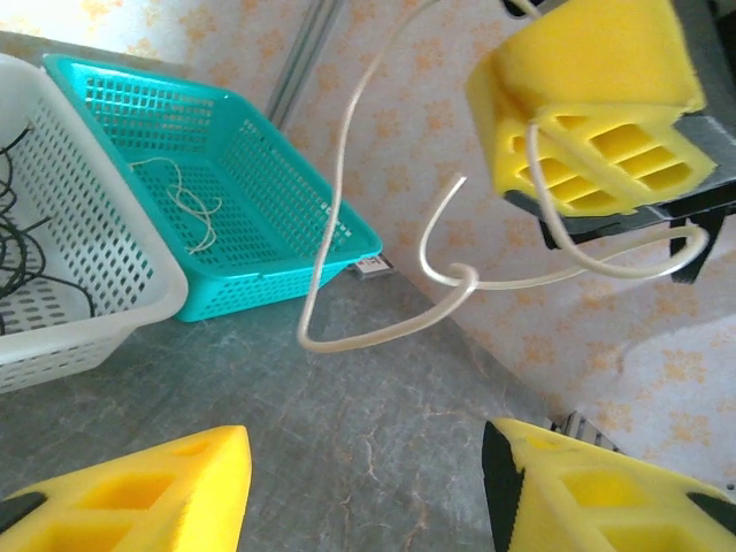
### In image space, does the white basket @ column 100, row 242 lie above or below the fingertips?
above

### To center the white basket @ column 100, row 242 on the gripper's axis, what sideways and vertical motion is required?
226 mm left and 66 mm down

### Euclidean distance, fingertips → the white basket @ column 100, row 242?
366 mm

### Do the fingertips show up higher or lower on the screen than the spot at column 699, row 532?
higher

